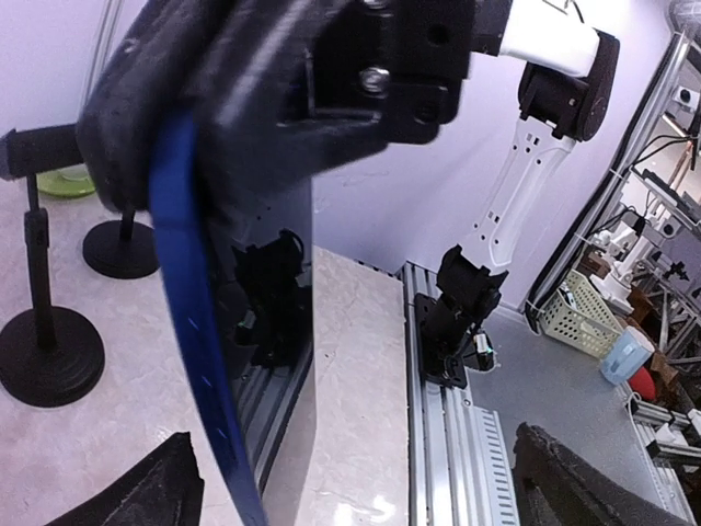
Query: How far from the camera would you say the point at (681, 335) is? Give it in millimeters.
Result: 2531 mm
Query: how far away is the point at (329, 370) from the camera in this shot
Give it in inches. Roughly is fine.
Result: 17 in
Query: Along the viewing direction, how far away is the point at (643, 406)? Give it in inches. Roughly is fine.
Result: 23 in
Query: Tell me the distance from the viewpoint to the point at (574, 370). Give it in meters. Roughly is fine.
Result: 0.65 m
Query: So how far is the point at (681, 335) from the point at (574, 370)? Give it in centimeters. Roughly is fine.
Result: 317 cm
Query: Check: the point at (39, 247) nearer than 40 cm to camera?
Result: Yes
